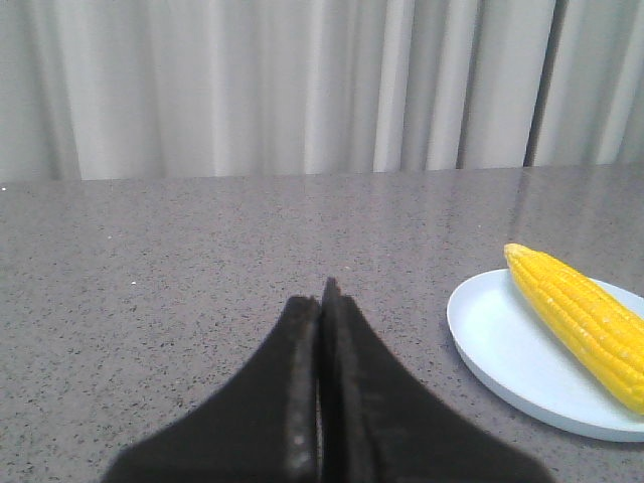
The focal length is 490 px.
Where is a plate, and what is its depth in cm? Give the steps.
Location: (506, 346)
Opposite edges: (458, 286), (598, 438)
Size in the image = sqrt((598 - 458)^2 + (438 - 286)^2) = 207 px
True size ≈ 14.8 cm
Depth = focal length * true size / size in the image = 490 * 14.8 / 207 = 35.0 cm
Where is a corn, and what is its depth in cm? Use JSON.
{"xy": [600, 331], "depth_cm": 33.8}
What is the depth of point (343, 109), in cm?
73.0
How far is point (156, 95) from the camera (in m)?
0.689
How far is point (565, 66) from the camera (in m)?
0.748
